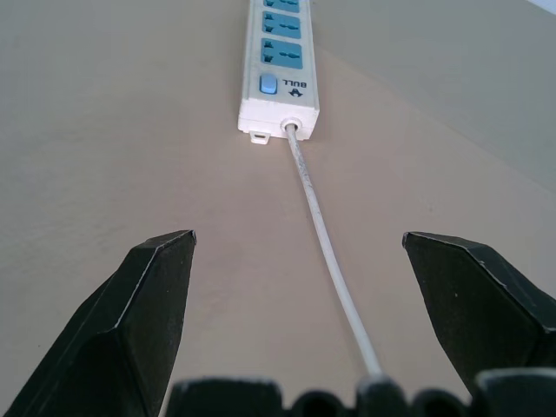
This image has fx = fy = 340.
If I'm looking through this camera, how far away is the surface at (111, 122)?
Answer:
The range from the camera to the surface at (111, 122) is 254 mm.
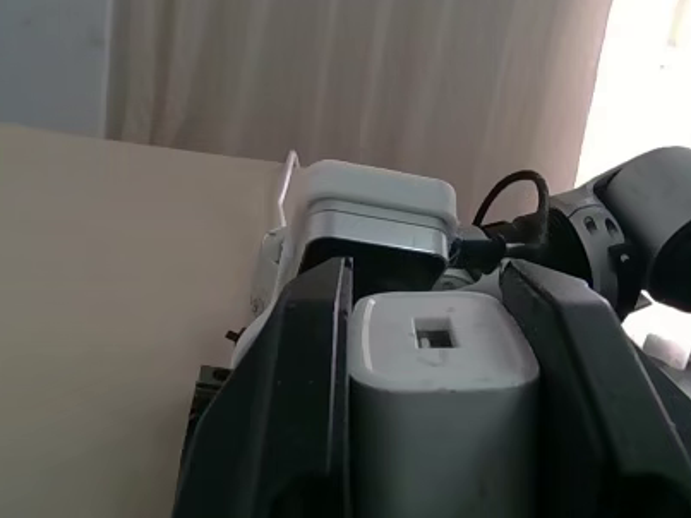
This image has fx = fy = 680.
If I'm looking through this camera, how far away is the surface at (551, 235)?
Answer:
The range from the camera to the surface at (551, 235) is 315 mm.
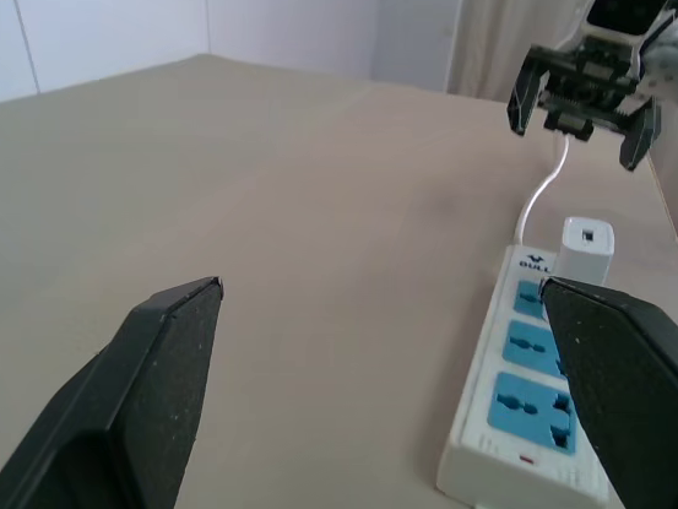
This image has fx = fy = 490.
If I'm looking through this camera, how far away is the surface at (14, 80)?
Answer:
The range from the camera to the surface at (14, 80) is 599 mm.
